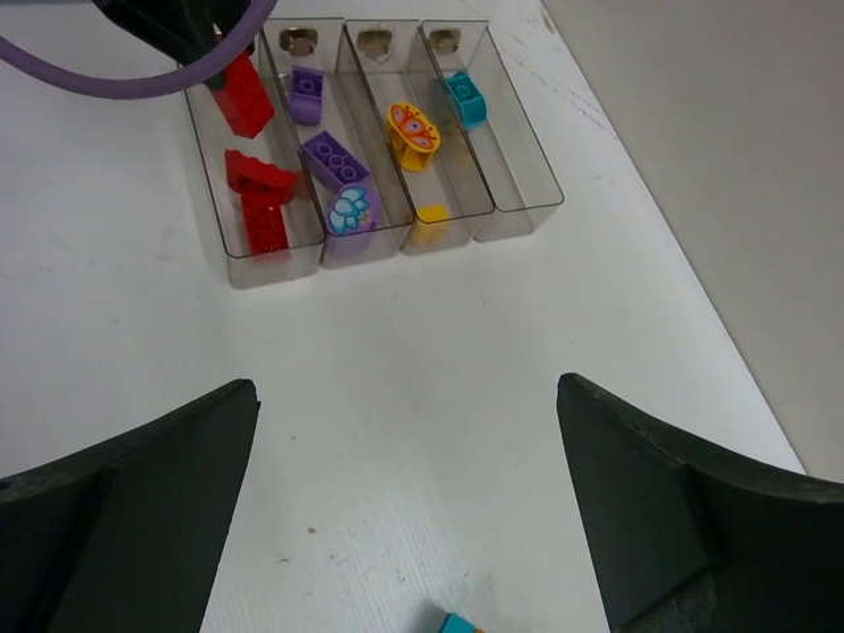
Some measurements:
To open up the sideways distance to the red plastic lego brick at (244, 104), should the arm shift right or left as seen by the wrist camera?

right

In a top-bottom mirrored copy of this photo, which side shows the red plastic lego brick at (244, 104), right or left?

left

